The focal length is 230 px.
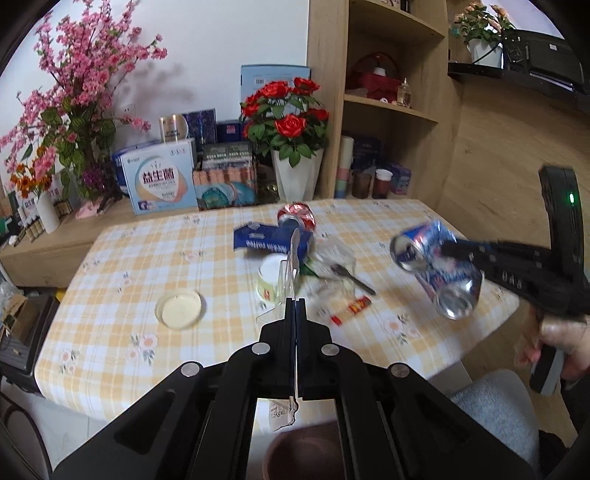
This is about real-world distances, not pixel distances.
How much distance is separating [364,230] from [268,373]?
576 mm

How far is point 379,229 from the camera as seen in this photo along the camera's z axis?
616 mm

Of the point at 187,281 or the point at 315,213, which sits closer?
the point at 187,281

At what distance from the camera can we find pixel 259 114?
1.817ft

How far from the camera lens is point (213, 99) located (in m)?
0.767

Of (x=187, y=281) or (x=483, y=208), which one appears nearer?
(x=187, y=281)

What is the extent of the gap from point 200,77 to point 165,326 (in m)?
0.925

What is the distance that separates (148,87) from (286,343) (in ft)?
3.616

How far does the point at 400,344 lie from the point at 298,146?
0.532m

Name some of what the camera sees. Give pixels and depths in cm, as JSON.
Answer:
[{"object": "cup", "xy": [268, 277], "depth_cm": 38.1}, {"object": "crushed blue can", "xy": [434, 273], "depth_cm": 22.3}]

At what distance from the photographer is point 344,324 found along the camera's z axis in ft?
1.188

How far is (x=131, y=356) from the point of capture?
0.884 feet

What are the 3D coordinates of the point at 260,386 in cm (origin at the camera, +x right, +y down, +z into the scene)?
(-1.1, 4.9, 6.7)

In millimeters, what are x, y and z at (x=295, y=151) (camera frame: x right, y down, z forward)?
(6, -252, 578)

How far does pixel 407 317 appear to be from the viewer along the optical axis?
0.370m

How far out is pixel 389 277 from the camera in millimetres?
457

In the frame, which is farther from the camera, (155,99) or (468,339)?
(155,99)

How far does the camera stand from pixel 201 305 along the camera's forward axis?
0.378 meters
